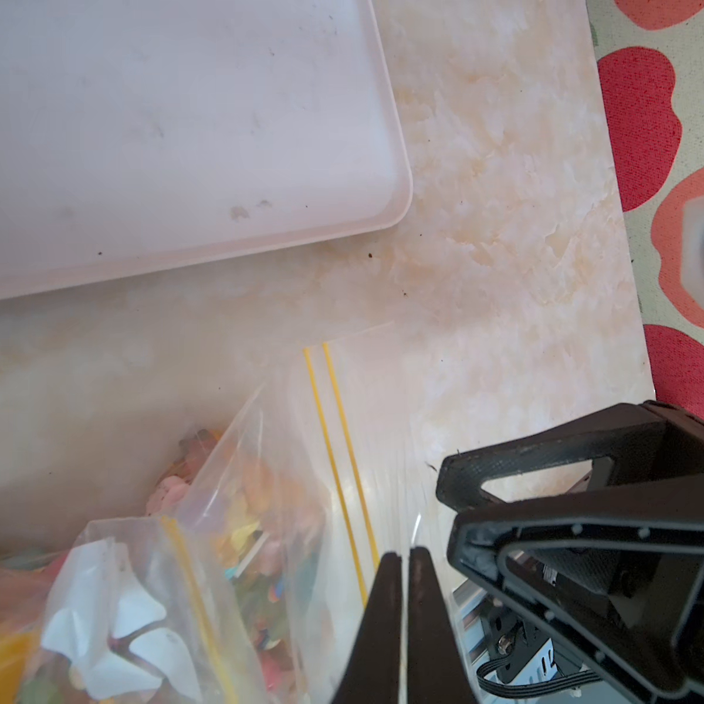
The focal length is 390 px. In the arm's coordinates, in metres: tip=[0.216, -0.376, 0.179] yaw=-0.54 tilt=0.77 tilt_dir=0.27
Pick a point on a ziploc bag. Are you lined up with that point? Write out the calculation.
Ziploc bag: pixel (143, 636)
Where the gripper would land if lowered straight down: (241, 451)
Gap right in the picture ≈ -0.049 m
Gap up in the picture ≈ -0.033 m
Picture right, in the arm's axes = (cos(yaw), sin(yaw)) = (cos(-0.54), sin(-0.54)) = (0.858, -0.514)
Picture up, in the arm's axes = (-sin(yaw), cos(yaw)) = (0.514, 0.858)
Move = gap right × picture right + gap up × picture up = -0.049 × (0.858, -0.514) + (-0.033) × (0.514, 0.858) = (-0.059, -0.003) m
New position = tip + move = (0.216, -0.376) + (-0.059, -0.003) = (0.157, -0.379) m
Length of the move = √((-0.059)² + (-0.003)²) = 0.059 m
Lined up (within 0.02 m)? 0.059 ≥ 0.02, so no
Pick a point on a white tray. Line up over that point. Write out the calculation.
White tray: pixel (131, 138)
Where the gripper would land if lowered straight down: (241, 451)
Gap right in the picture ≈ -0.059 m
Gap up in the picture ≈ 0.158 m
Picture right, in the arm's axes = (cos(yaw), sin(yaw)) = (cos(-0.54), sin(-0.54)) = (0.858, -0.514)
Picture up, in the arm's axes = (-sin(yaw), cos(yaw)) = (0.514, 0.858)
Move = gap right × picture right + gap up × picture up = -0.059 × (0.858, -0.514) + 0.158 × (0.514, 0.858) = (0.031, 0.166) m
New position = tip + move = (0.216, -0.376) + (0.031, 0.166) = (0.247, -0.210) m
Length of the move = √(0.031² + 0.166²) = 0.169 m
Already lined up (within 0.02 m)? 0.169 ≥ 0.02, so no
